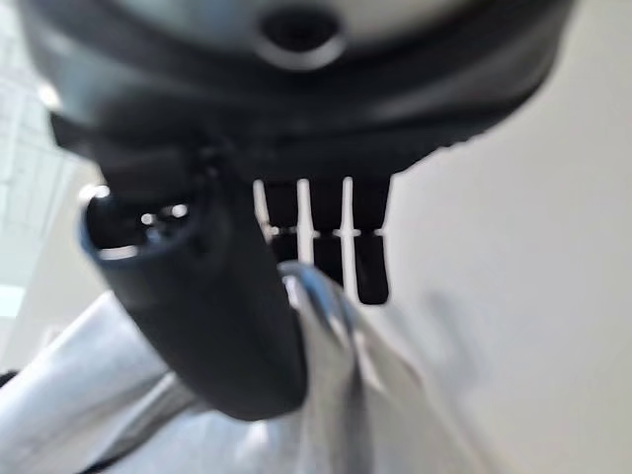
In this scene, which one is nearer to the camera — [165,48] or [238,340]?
[165,48]

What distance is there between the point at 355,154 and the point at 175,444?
0.128 metres

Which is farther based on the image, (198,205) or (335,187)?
(335,187)

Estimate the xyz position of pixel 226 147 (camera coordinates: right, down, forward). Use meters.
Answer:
(-0.017, -0.019, 0.058)

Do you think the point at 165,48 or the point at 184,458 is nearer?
the point at 165,48

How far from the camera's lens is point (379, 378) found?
0.325 feet

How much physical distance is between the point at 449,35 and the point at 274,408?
9.0 cm

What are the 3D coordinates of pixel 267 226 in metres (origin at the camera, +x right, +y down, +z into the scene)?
(-0.023, -0.010, 0.140)

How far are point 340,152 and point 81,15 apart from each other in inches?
1.77

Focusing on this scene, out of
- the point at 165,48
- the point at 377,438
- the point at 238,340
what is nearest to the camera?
the point at 165,48

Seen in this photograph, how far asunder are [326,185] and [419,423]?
93mm

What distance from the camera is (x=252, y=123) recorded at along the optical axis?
0.054 meters

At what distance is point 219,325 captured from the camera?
0.214 ft

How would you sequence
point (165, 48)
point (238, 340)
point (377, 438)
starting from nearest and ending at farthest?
point (165, 48) → point (238, 340) → point (377, 438)

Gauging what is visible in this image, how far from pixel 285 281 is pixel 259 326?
3.9 cm

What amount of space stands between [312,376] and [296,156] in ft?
0.219

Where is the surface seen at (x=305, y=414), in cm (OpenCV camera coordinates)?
(-0.3, 5.2, 9.4)

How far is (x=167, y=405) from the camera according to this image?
0.121 metres

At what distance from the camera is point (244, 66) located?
0.046m

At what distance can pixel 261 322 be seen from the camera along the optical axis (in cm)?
6.8

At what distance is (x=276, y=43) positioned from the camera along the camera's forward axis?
0.146 ft

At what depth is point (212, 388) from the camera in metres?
0.076

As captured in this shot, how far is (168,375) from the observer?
11.9 centimetres
